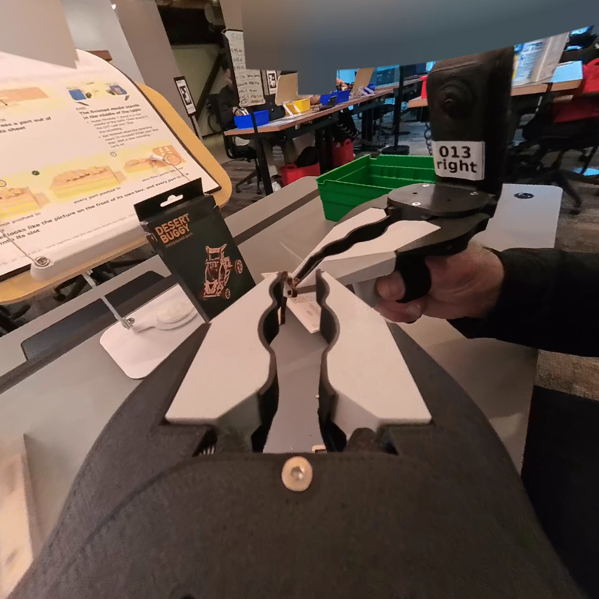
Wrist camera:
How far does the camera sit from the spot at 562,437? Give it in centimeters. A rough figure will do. 23 cm
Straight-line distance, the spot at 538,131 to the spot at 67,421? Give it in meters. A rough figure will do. 2.66 m
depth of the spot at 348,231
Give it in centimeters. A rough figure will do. 18 cm
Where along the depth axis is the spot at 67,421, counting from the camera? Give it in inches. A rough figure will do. 12 in
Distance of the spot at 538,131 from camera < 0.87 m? no
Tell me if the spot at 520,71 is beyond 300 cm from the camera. no
